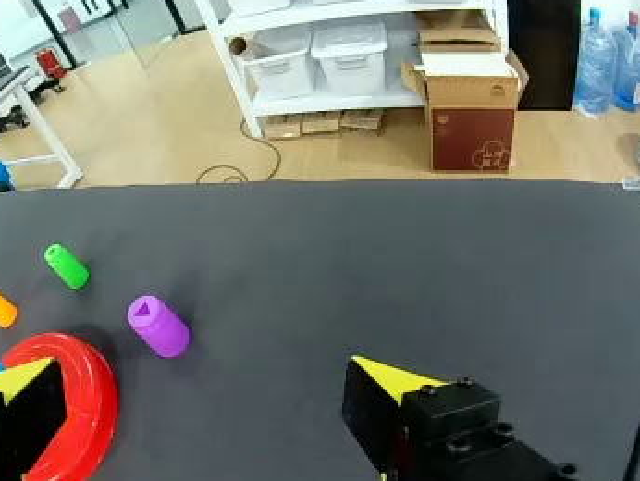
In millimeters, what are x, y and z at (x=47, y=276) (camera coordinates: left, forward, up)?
(338, 404, -49)

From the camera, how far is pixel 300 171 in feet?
5.250

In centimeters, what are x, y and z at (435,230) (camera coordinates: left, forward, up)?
(-10.6, 34.7, 0.8)

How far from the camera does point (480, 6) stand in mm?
1104

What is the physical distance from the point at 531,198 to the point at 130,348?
1.349ft

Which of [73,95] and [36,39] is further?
[36,39]

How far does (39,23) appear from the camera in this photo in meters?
3.152

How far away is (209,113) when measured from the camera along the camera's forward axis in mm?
2058

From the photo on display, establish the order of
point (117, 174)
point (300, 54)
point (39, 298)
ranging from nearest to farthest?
point (39, 298) < point (300, 54) < point (117, 174)

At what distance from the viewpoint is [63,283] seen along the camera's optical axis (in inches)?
15.32

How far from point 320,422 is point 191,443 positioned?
100 millimetres

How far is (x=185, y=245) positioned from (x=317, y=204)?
0.474 ft

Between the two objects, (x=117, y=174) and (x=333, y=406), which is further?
(x=117, y=174)

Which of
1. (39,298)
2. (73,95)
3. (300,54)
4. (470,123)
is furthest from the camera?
(73,95)

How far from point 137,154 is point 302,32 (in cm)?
112.3

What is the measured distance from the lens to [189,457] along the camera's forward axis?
25.2 cm

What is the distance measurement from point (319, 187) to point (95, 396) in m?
0.297

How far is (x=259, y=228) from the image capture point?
15.40 inches

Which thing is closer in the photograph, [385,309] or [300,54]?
[385,309]

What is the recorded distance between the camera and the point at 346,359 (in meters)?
0.287

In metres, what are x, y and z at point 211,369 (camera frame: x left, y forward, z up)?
(0.085, 0.300, -0.107)

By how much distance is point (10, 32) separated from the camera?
3.124 m

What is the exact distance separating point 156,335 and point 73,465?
134 millimetres
